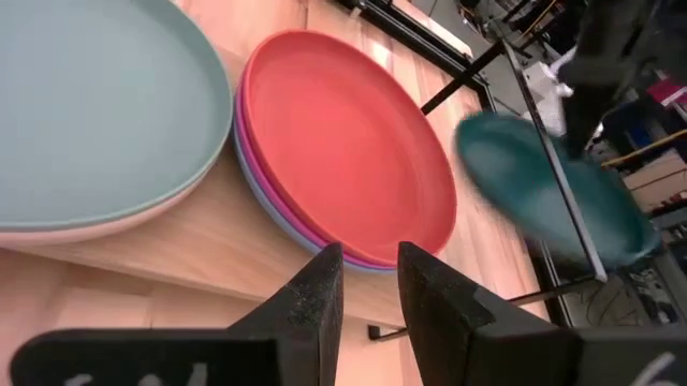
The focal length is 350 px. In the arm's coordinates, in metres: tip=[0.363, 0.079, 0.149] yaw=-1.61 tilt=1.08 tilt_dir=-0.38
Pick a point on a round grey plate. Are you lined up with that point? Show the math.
Round grey plate: at (115, 92)
Going straight down, the gripper lands at: (244, 335)
Error right in the picture: about -0.108 m
Error up in the picture: about 0.128 m
Picture right, in the arm's axes = (cos(yaw), sin(yaw)) = (cos(-1.61), sin(-1.61)) = (-0.039, -0.999)
Picture up, in the arm's axes = (-sin(yaw), cos(yaw)) = (0.999, -0.039)
Move = error right * picture right + error up * picture up = -0.108 * (-0.039, -0.999) + 0.128 * (0.999, -0.039) = (0.132, 0.103) m
Target = tip + move = (0.363, 0.079) + (0.132, 0.103) = (0.495, 0.182) m
Distance to move = sqrt(0.132^2 + 0.103^2) = 0.167 m
Lined up (within 0.02 m)? 0.167 >= 0.02, so no
